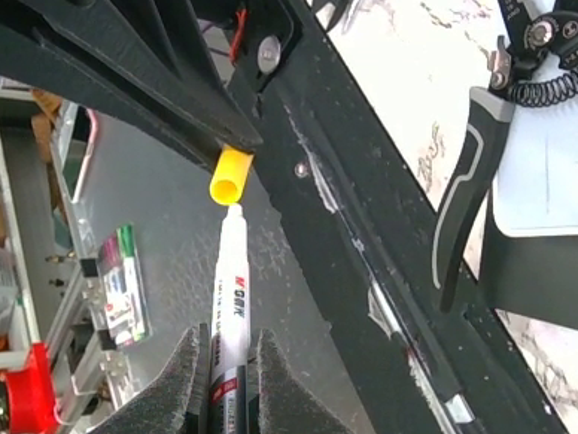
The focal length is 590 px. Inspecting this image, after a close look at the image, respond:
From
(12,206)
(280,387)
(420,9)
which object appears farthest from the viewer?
(12,206)

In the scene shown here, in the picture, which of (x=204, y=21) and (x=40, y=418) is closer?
(x=204, y=21)

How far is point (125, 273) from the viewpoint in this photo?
71.1cm

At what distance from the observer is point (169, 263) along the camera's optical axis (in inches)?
25.19

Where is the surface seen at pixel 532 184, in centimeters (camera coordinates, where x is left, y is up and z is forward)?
(-10.2, 1.3, 25.1)

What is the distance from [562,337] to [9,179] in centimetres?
262.7

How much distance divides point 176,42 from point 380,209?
20.4cm

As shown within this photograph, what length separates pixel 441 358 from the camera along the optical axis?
1.131 feet

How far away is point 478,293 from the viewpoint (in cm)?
32.7

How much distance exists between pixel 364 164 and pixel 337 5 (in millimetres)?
108

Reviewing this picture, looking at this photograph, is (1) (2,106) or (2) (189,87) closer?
(2) (189,87)

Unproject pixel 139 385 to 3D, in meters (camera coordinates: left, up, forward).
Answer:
(0.187, -0.210, 0.708)

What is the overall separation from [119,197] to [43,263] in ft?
5.884

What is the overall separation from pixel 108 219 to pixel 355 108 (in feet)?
1.607

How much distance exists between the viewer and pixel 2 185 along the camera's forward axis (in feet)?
7.624

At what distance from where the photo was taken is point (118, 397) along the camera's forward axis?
779 millimetres

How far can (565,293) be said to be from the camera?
0.259 metres

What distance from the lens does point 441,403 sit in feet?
1.125

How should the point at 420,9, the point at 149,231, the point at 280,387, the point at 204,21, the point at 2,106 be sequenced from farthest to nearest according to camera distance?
the point at 2,106 > the point at 149,231 > the point at 204,21 > the point at 420,9 > the point at 280,387

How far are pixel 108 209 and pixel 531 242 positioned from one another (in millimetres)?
633

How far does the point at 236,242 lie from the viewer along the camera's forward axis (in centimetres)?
17.5

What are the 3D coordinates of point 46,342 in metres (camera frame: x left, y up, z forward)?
(0.411, -0.212, 0.960)

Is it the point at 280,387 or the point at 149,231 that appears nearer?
the point at 280,387
